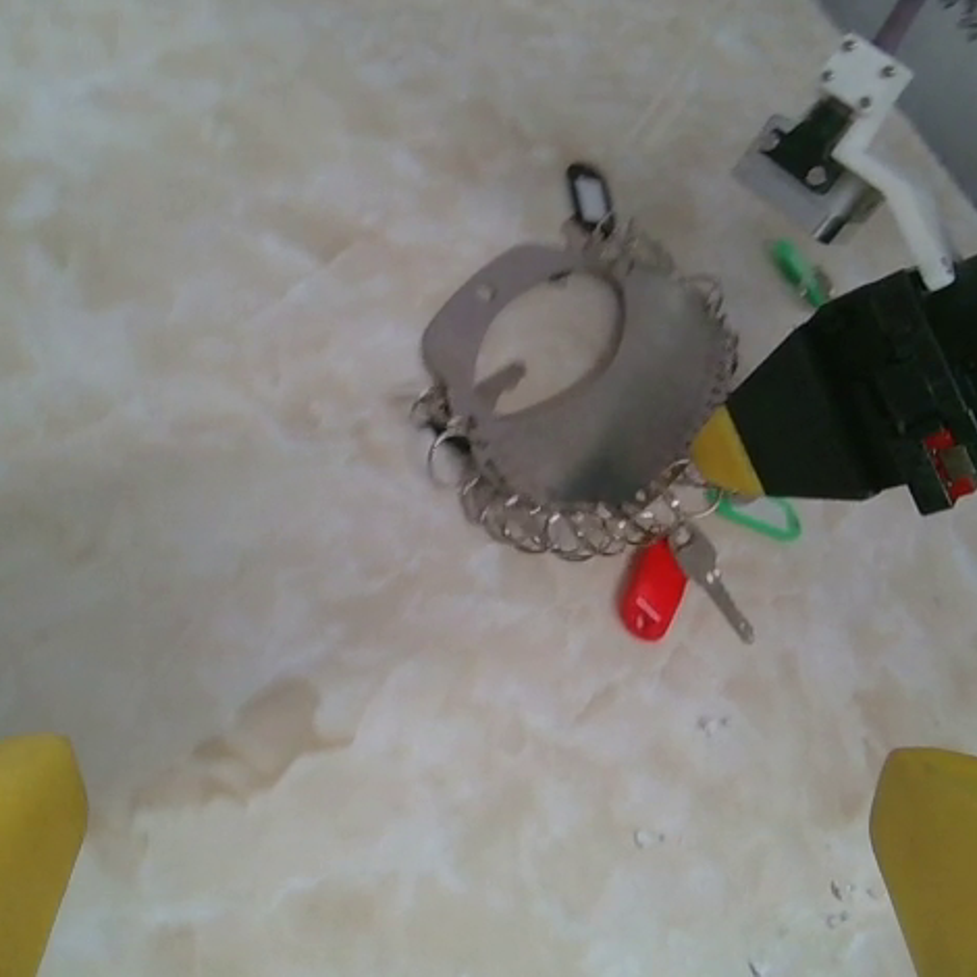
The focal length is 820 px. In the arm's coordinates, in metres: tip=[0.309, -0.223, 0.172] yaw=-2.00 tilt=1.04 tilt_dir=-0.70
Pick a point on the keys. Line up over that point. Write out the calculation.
Keys: at (657, 591)
Going straight down, the gripper lands at: (238, 879)
Error right in the picture ≈ 0.141 m
Error up in the picture ≈ 0.104 m
Picture right, in the arm's axes = (cos(yaw), sin(yaw)) = (cos(-2.00), sin(-2.00)) = (-0.416, -0.909)
Picture up, in the arm's axes = (-sin(yaw), cos(yaw)) = (0.909, -0.416)
Move = error right * picture right + error up * picture up = 0.141 * (-0.416, -0.909) + 0.104 * (0.909, -0.416) = (0.036, -0.171) m
Goal = tip + move = (0.309, -0.223) + (0.036, -0.171) = (0.345, -0.394) m
Distance to move = sqrt(0.036^2 + (-0.171)^2) = 0.175 m
Lined up already (within 0.02 m)? 0.175 >= 0.02, so no
